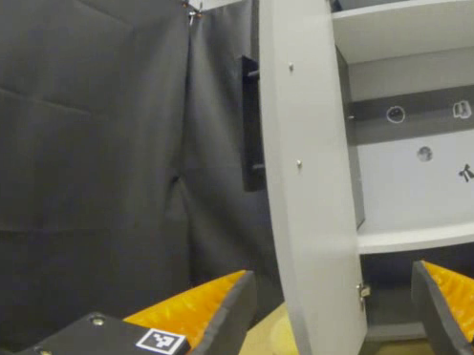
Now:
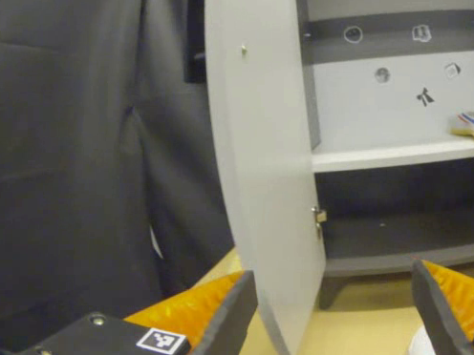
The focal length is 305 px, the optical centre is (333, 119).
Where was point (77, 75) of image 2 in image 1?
[121, 139]
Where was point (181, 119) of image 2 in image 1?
[227, 192]
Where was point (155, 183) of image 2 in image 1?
[201, 253]
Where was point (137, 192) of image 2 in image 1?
[181, 260]
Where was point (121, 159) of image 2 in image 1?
[166, 226]
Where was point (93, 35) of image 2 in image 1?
[137, 100]
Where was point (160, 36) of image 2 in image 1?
[207, 105]
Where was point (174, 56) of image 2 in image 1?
[220, 129]
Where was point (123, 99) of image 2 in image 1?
[170, 167]
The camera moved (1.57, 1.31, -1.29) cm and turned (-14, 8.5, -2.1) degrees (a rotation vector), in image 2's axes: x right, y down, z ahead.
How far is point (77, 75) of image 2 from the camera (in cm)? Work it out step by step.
Same point in image 1: (121, 139)
Lens distortion: too large to triangulate
Estimated depth: about 50.0 cm
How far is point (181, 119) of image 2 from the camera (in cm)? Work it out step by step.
Same point in image 1: (227, 192)
Lens distortion: too large to triangulate
Estimated depth: about 53.0 cm
